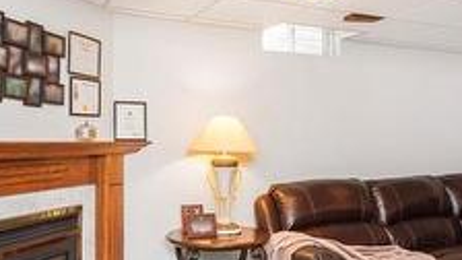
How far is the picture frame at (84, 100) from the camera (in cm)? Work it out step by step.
Edge pixels: (85, 77), (85, 117)
Actual size ≈ 26.0 cm
Size in the image = 117 - 77 = 40 px
Focal length ≈ 460 px
Depth = focal length * actual size / size in the image = 460 * 26.0 / 40 = 299.0 cm
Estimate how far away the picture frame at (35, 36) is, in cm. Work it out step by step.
Edge pixels: (35, 22), (36, 55)
Actual size ≈ 18.1 cm
Size in the image = sqrt((36 - 35)^2 + (55 - 22)^2) = 33 px
Depth = focal length * actual size / size in the image = 460 * 18.1 / 33 = 252.3 cm
